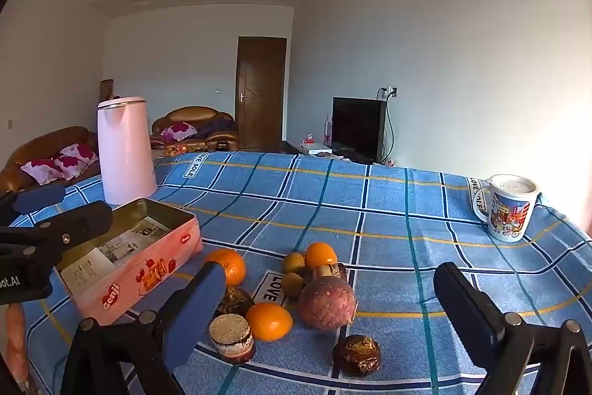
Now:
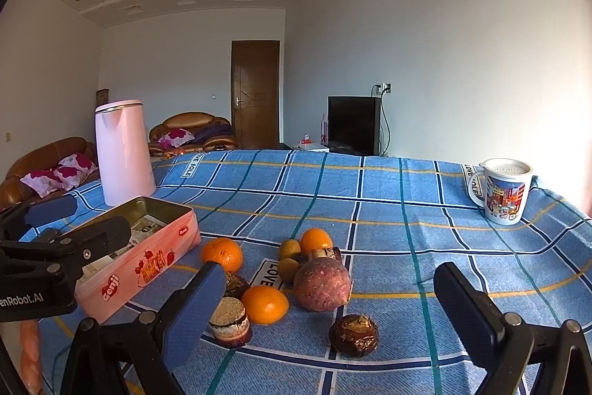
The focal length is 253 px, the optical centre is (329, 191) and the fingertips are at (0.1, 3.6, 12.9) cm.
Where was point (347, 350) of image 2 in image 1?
[350, 370]
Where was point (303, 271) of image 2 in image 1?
[309, 290]
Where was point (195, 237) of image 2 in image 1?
[197, 245]
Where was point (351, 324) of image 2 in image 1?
[355, 346]
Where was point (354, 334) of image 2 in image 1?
[358, 355]
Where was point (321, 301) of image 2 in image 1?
[326, 321]
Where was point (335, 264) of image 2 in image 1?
[341, 285]
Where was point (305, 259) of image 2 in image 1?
[309, 274]
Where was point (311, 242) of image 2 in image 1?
[316, 257]
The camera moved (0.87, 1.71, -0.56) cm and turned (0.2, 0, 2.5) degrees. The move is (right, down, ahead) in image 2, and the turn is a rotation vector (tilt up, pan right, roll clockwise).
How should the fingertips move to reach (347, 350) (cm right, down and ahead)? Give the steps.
Same point in image 1: (350, 370)
Lens distortion: too large to triangulate
Depth ≈ 15.8 cm
Right of the camera ≈ 1.3 cm
Down from the camera ≈ 11.6 cm
From the fingertips = (right, down, depth) - fingertips = (1.3, 11.6, 15.8) - (0.1, 3.6, 12.9) = (1.2, 8.0, 2.9) cm
Would closing now pinch that exact spot? no
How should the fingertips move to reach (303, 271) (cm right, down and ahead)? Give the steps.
Same point in image 1: (309, 290)
Lens distortion: too large to triangulate
Depth ≈ 20.5 cm
Right of the camera ≈ -2.2 cm
Down from the camera ≈ 6.8 cm
From the fingertips = (right, down, depth) - fingertips = (-2.2, 6.8, 20.5) - (0.1, 3.6, 12.9) = (-2.3, 3.2, 7.6) cm
Would closing now pinch that exact spot? no
